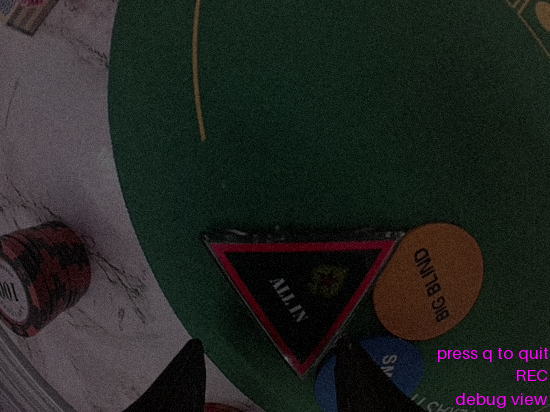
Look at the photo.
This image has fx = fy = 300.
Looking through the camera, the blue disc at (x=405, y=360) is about 103 mm away.
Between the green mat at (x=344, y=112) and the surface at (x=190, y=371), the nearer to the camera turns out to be the surface at (x=190, y=371).
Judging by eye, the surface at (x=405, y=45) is 91 mm from the camera.
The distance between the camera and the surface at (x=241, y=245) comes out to 93 mm.
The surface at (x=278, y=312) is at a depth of 97 mm.
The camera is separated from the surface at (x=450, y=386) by 107 mm.
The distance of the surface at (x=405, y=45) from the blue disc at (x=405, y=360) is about 126 mm.
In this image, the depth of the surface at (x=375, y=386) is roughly 61 mm.
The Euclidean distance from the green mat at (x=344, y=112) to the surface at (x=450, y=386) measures 138 mm.
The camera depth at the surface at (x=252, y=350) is 110 mm.
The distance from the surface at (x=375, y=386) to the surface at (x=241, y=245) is 58 mm.
